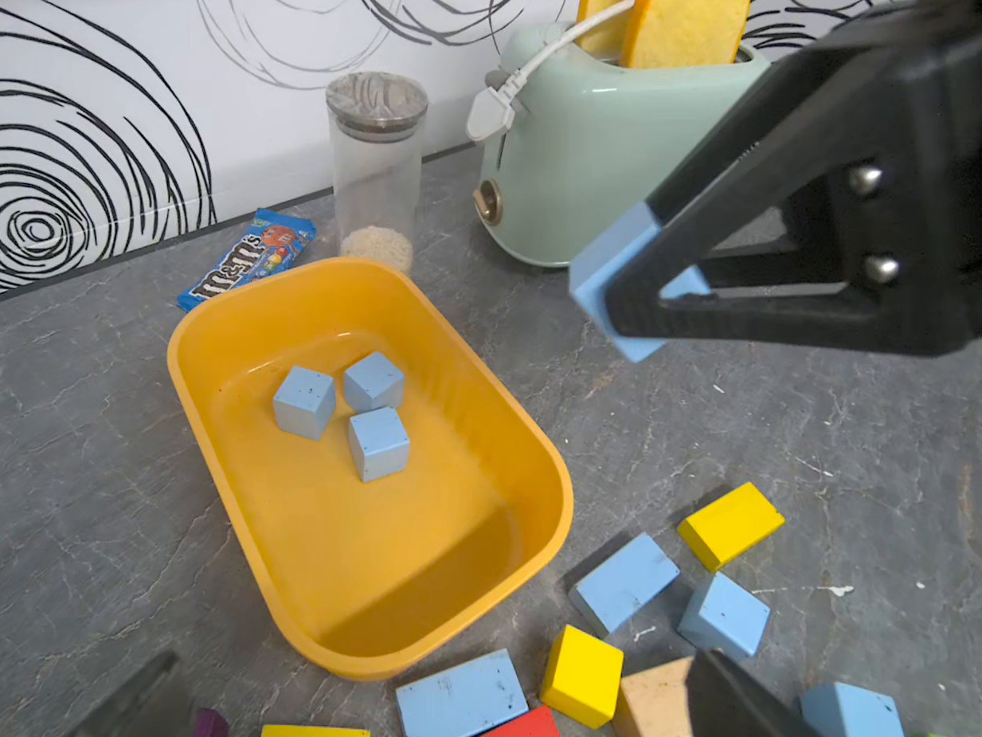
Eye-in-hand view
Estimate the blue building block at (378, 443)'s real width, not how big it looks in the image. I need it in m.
0.035 meters.
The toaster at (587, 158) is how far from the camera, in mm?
413 millimeters.
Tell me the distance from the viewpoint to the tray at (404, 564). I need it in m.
0.312 meters.
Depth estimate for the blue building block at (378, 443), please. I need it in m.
0.327 meters.
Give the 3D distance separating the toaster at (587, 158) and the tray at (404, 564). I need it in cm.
30.7 centimeters.
